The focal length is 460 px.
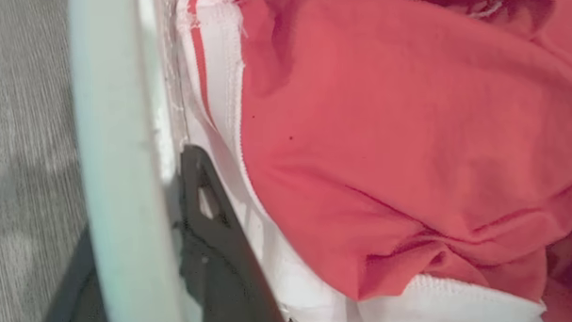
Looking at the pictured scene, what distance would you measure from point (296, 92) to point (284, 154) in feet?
0.070

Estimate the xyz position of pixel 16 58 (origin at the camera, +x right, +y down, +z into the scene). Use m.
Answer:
(-0.211, -0.079, 0.326)

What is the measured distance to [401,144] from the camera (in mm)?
175

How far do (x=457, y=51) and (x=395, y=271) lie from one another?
0.082 m

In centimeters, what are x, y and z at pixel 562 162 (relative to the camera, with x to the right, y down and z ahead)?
(9.3, -0.1, 18.3)

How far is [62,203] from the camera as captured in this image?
0.346m

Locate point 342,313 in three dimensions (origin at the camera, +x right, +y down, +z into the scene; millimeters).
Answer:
(20, 58, 196)

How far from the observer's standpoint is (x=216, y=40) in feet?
0.489

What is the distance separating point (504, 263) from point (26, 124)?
12.50 inches

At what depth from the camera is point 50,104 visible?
1.104ft

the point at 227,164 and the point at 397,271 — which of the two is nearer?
the point at 227,164

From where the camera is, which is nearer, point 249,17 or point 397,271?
point 249,17

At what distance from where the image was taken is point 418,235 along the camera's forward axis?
0.191 m

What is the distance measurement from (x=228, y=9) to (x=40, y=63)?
0.819 ft

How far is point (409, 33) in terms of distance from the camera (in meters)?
0.168

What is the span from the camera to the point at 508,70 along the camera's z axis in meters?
0.174

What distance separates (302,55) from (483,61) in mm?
62

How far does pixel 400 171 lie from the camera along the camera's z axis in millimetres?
177

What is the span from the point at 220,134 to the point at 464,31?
0.090 meters

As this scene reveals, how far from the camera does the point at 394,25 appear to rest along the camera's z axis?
0.548 ft
